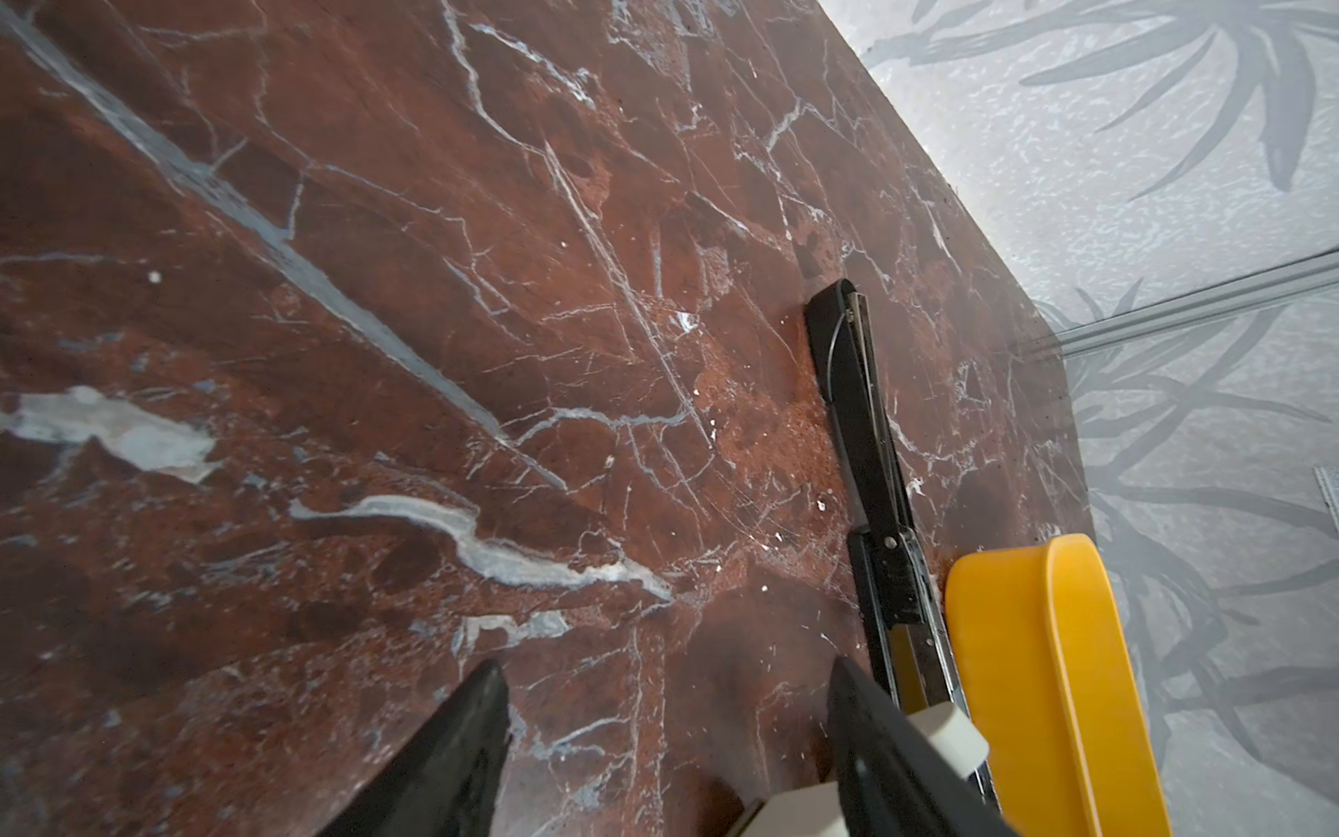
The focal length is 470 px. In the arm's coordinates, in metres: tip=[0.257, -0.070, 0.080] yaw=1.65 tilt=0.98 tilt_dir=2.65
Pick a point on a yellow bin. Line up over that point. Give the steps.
Yellow bin: pixel (1029, 602)
Where the gripper would land: (518, 649)
Error right in the image ≈ 0.288 m
Error up in the image ≈ 0.003 m
Image right, in the arm's axes = (cos(yaw), sin(yaw)) = (cos(1.65), sin(1.65)) = (-0.079, 0.997)
Image up, in the arm's axes = (-sin(yaw), cos(yaw)) = (-0.997, -0.079)
Move = error right · image right + error up · image up = 0.288 · (-0.079, 0.997) + 0.003 · (-0.997, -0.079) = (-0.026, 0.287) m
Target = tip + move = (0.257, -0.070) + (-0.026, 0.287) = (0.231, 0.217) m
Distance to move = √((-0.026)² + 0.287²) = 0.288 m
Lined up already (within 0.02 m)? 0.288 ≥ 0.02, so no
